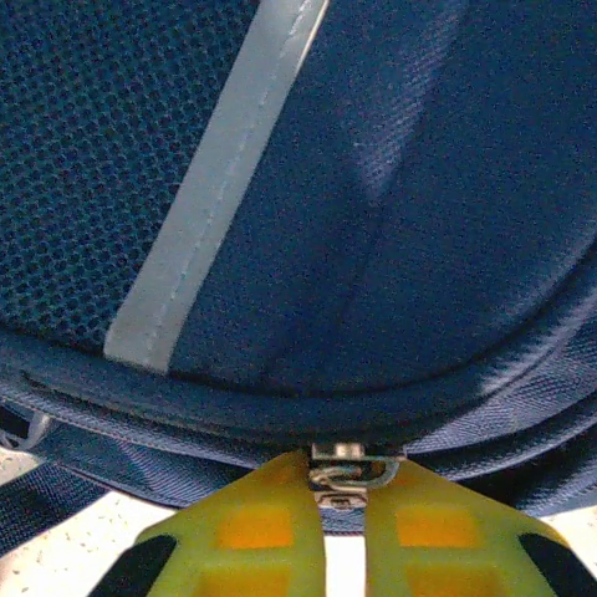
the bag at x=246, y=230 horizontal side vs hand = left
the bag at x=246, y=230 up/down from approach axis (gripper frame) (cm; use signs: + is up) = 4.7
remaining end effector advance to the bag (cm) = 0.9
